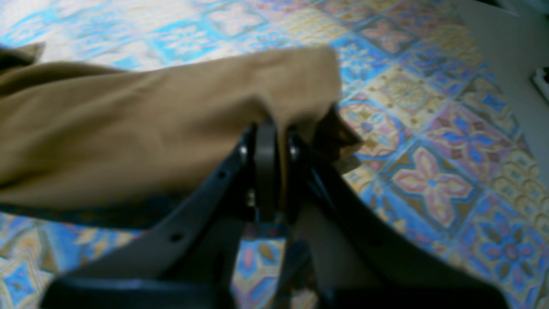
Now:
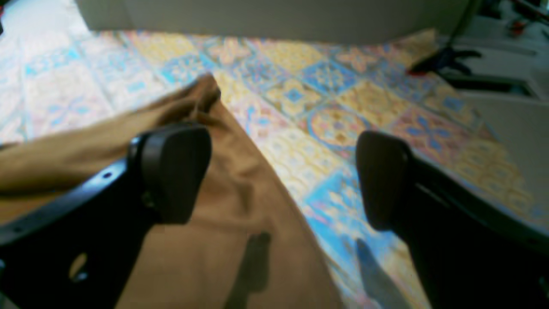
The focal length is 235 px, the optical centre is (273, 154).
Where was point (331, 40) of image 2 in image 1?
out of view
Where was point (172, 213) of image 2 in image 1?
on the gripper
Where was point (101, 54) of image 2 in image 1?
out of view
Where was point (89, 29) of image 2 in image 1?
out of view
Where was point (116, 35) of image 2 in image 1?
out of view
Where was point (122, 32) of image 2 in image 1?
out of view
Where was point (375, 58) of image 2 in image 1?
out of view
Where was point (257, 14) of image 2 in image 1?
out of view
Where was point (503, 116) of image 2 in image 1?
[473, 18]
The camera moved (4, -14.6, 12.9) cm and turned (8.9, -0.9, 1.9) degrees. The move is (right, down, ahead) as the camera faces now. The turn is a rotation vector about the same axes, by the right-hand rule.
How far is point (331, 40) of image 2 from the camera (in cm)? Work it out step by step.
In image 1: out of view, so can't triangulate
Estimated depth ≈ 46.8 cm
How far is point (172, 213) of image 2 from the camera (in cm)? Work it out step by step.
In image 1: it moves with the camera, so can't triangulate
Estimated depth ≈ 7.9 cm
